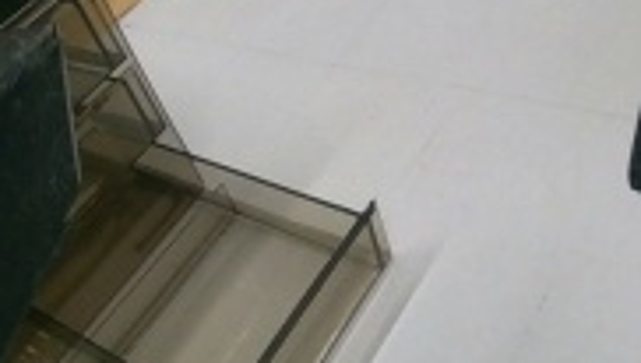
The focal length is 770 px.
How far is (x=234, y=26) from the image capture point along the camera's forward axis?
0.395m

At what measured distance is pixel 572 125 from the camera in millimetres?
285

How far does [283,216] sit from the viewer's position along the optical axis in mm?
274

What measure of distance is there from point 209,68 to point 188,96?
2.1 cm

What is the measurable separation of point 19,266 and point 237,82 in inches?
10.90

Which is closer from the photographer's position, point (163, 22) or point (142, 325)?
point (142, 325)

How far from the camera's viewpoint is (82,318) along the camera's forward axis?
0.281m

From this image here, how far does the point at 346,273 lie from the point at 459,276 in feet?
0.130

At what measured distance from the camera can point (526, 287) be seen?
0.800ft

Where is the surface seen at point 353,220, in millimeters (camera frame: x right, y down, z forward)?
(11, 12, 247)

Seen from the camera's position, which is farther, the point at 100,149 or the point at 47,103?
the point at 100,149

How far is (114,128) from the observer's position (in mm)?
268

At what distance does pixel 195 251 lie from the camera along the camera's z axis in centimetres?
29.1

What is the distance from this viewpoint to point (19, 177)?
88 millimetres

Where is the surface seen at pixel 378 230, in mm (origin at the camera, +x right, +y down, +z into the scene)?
(19, 16, 252)

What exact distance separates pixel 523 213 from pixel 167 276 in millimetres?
130

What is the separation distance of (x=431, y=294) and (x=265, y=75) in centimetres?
14.9

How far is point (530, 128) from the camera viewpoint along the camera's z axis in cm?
29.0

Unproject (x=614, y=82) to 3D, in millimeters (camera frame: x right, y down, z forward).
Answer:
(114, -38, 294)

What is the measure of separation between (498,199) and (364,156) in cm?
5.8

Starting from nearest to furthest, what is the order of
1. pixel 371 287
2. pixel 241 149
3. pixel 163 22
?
pixel 371 287
pixel 241 149
pixel 163 22

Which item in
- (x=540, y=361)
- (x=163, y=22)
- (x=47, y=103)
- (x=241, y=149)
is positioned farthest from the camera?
(x=163, y=22)

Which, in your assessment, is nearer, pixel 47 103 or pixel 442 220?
pixel 47 103
